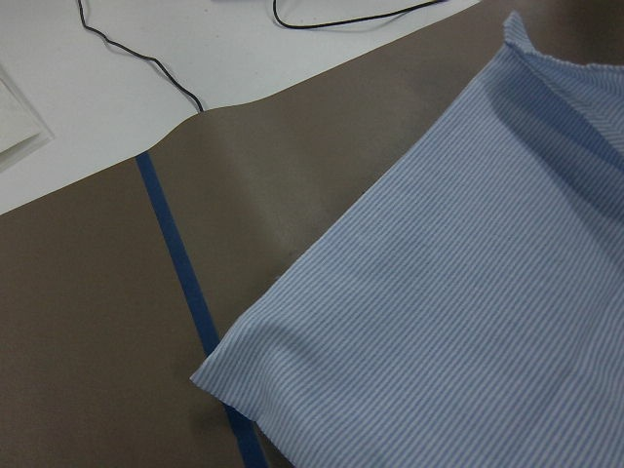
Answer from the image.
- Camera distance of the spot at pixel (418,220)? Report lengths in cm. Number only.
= 26.0
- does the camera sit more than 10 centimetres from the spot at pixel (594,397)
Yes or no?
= yes
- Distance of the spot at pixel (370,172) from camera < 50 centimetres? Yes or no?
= yes
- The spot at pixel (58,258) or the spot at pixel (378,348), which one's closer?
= spot at pixel (378,348)
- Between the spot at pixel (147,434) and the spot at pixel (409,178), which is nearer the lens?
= spot at pixel (147,434)
